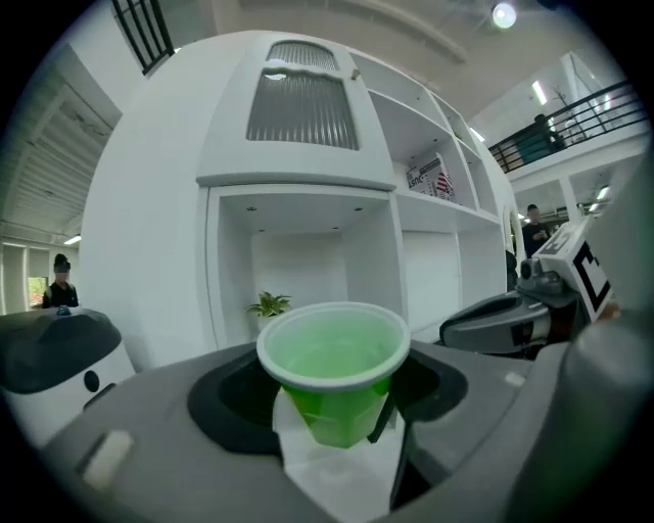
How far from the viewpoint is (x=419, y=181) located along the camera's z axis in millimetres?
516

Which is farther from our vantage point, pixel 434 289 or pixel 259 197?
pixel 434 289

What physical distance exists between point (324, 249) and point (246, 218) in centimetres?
27.9

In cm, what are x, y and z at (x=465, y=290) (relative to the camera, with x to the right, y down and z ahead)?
(69.2, 14.1, 62.6)

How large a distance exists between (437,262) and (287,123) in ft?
2.398

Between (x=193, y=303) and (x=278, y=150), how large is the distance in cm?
52.1

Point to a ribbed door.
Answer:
(302, 107)

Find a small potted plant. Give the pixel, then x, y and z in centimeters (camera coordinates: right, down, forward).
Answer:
(270, 302), at (-11.2, 7.7, 27.9)

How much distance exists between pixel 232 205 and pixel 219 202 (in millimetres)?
30

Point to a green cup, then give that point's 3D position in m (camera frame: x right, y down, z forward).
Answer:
[333,360], at (0.003, 0.063, 0.090)

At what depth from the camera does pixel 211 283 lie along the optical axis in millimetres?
154

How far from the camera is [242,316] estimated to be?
229 mm

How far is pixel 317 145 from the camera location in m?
0.190

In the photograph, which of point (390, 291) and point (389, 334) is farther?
point (390, 291)

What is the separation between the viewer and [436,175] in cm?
44.6

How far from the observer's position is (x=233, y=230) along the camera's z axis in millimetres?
221

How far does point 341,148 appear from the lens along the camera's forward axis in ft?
0.663

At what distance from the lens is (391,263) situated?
24.7cm

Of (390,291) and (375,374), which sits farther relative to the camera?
(390,291)

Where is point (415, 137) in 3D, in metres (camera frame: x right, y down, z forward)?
(0.305, -0.443, 0.412)
